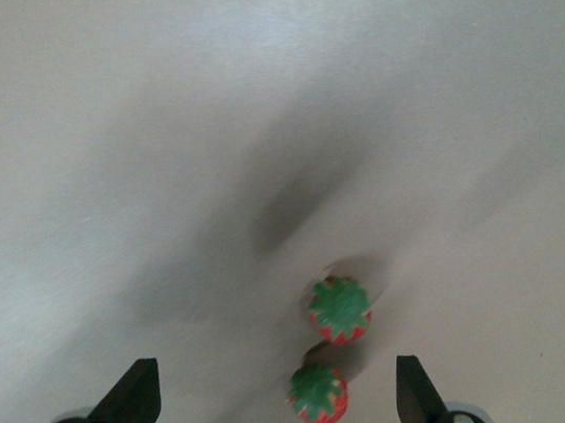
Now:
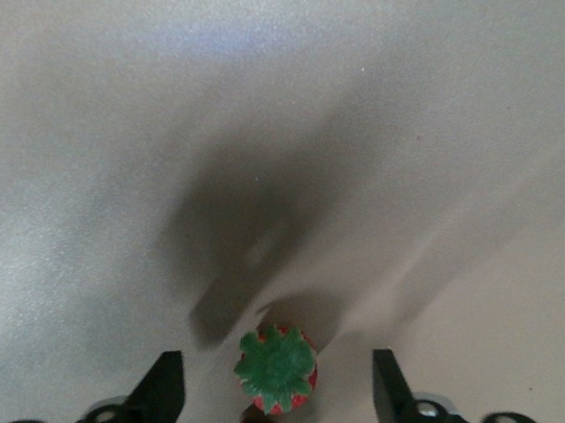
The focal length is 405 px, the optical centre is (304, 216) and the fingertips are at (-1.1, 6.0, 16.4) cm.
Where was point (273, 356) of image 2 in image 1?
[340, 296]
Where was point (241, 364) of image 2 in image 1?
[314, 301]
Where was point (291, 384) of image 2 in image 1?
[353, 318]
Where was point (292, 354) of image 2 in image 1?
[353, 296]
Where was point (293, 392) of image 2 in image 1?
[354, 324]
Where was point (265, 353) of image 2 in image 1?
[333, 294]
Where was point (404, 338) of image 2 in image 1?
[441, 297]
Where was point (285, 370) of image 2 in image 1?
[348, 307]
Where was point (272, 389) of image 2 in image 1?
[339, 320]
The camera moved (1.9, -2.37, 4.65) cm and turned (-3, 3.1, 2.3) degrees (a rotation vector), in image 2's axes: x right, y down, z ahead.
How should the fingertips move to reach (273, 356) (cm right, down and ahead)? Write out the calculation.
In image 1: (340, 296)
Lens distortion: small
Without the rotation = (340, 296) rotated by (3, -3.1, -2.3) degrees = (320, 273)
Shift in y = 273 − 356 = -83 px
Pixels from centre = 273 − 216 = 57 px
Depth = (focal length × move down − pixels from centre × move ahead) / shift = (405 × (-2.37) − 57 × 4.65) / (-83) = (-959.85 − 265.05) / (-83) = -1224.9 / (-83) = 14.8 cm
Right of the camera = (x − centre x) × depth / focal length = (273 − 304) × 14.8 / 405 = -1.1 cm
Down from the camera = (y − centre y) × depth / focal length = (356 − 216) × 14.8 / 405 = 5.1 cm
From the fingertips = (right, down, depth) − fingertips = (-1.1, 5.1, 14.8) − (-1.1, 6.0, 16.4) = (0.0, -0.9, -1.6) cm
Between the fingers? maybe
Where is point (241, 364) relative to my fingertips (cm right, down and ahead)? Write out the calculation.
In image 1: (314, 301)
Lens distortion: small
Without the rotation = (314, 301) rotated by (3, -3.1, -2.3) degrees = (295, 279)
Shift in y = 279 − 364 = -85 px
Pixels from centre = 279 − 216 = 63 px
Depth = (focal length × move down − pixels from centre × move ahead) / shift = (405 × (-2.37) − 63 × 4.65) / (-85) = (-959.85 − 292.95) / (-85) = -1252.8 / (-85) = 14.7 cm
Right of the camera = (x − centre x) × depth / focal length = (241 − 304) × 14.7 / 405 = -2.3 cm
Down from the camera = (y − centre y) × depth / focal length = (364 − 216) × 14.7 / 405 = 5.4 cm
From the fingertips = (right, down, depth) − fingertips = (-2.3, 5.4, 14.7) − (-1.1, 6.0, 16.4) = (-1.2, -0.6, -1.7) cm
Between the fingers? yes
